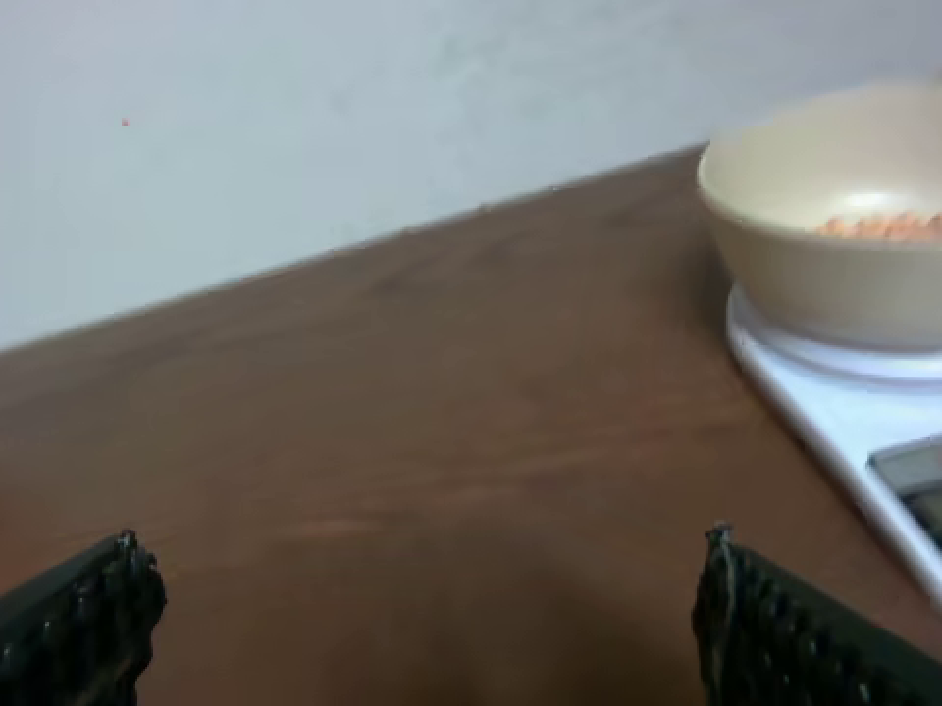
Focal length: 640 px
Query: Give the sideways, vertical and forward/back distances from the fingertips to the bowl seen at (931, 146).
Result: right 25.0 cm; up 2.7 cm; forward 26.0 cm
Query: Find: distance between gripper tips and the scale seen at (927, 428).
Result: 24.3 cm
